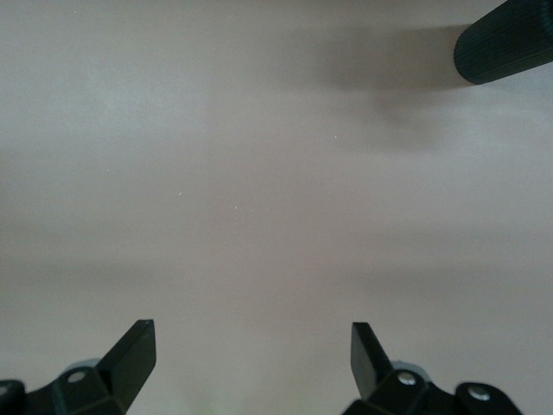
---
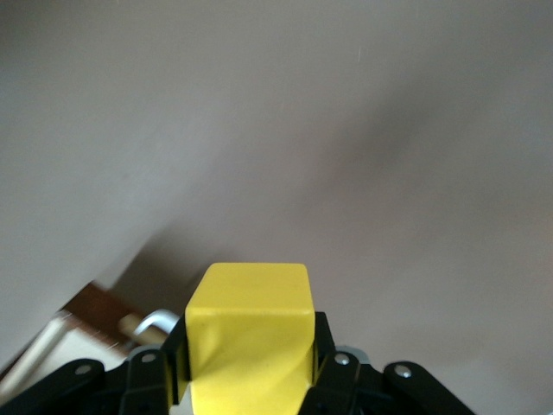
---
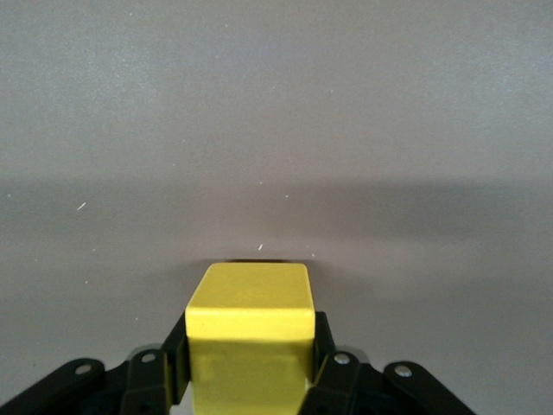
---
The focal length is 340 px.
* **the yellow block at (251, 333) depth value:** 13cm
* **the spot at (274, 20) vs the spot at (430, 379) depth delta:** 6cm
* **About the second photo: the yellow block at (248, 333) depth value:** 13cm
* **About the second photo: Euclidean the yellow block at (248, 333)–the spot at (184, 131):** 41cm
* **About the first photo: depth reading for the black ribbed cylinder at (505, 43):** 41cm
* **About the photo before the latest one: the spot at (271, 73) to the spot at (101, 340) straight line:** 39cm
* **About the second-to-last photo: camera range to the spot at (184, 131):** 48cm
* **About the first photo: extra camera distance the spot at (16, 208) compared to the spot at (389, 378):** 48cm
